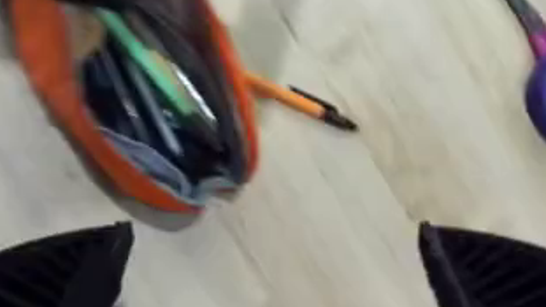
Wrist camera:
Q1. What's the range from the camera to the surface at (116, 134)? (Unit: centimeters) No need to be exact. Say it as you would aloud.
A1. Forty-two centimetres

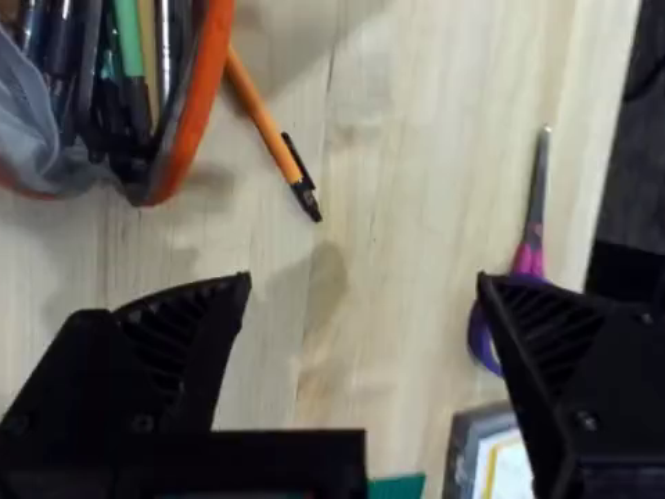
Q2. What's the range from the camera to the surface at (317, 343)? (Unit: centimeters) No need to be exact. Say it as you would aloud.
A2. Thirty-eight centimetres

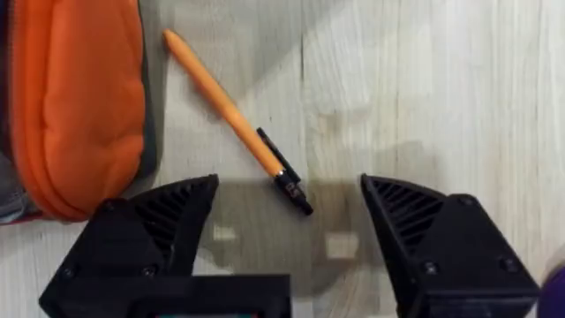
Q3. What's the range from the camera to the surface at (178, 119)? (Unit: centimeters) No need to be exact. Say it as you would aloud.
A3. Twenty-one centimetres

